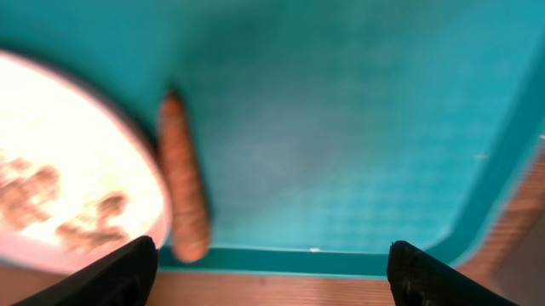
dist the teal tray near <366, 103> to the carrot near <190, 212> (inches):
5
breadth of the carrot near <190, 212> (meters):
0.02
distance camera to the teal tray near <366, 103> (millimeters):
157
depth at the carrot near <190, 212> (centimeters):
18
